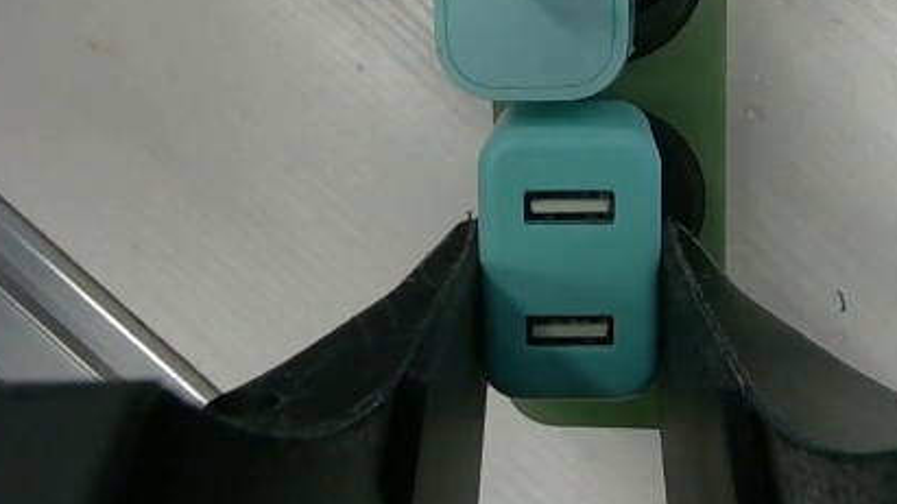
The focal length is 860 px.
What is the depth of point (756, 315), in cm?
10.0
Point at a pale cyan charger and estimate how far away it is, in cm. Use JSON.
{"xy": [537, 31], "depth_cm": 12.1}
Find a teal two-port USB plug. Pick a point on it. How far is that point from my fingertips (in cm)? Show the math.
Where the fingertips would meet: at (572, 243), depth ≈ 14.9 cm
Teal two-port USB plug: at (564, 247), depth ≈ 12.2 cm
Forward = object depth - fingertip depth = 12.2 - 14.9 = -2.7 cm
Right of the fingertips ≈ -0.1 cm
Down from the fingertips ≈ -0.3 cm
Total distance = √(forward² + right² + down²) = √((-2.7)² + (-0.1)² + (-0.3)²) = 2.7 cm
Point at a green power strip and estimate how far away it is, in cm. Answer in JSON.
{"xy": [692, 73], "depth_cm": 17.3}
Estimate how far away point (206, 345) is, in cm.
23.0
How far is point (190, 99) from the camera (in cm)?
22.0
